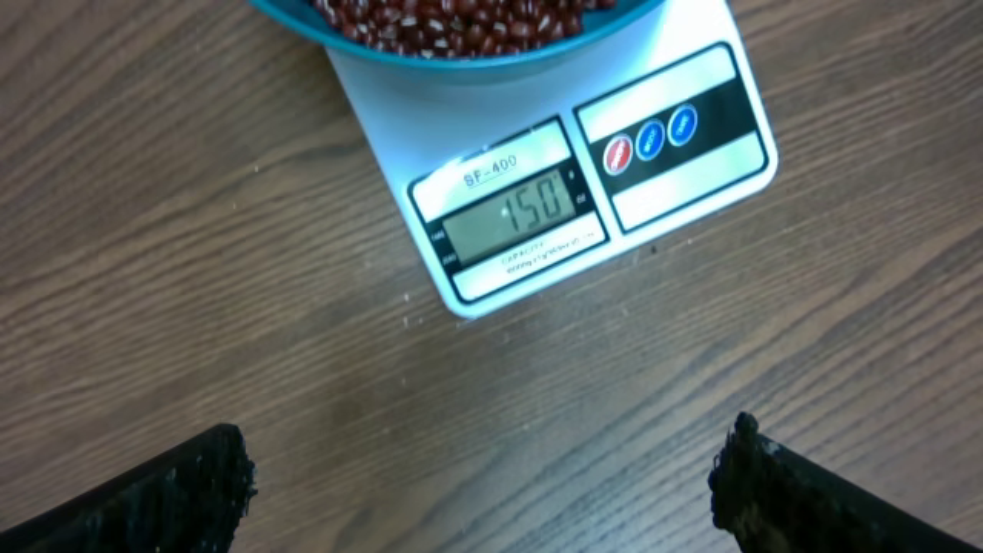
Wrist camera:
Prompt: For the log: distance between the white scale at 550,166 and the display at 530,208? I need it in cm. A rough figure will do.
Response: Around 2 cm

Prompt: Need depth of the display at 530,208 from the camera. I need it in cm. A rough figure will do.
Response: Around 21 cm

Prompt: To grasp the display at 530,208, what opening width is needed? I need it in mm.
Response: Around 21 mm

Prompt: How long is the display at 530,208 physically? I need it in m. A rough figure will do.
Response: Around 0.05 m

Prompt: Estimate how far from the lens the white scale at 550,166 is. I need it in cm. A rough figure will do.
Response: Around 20 cm

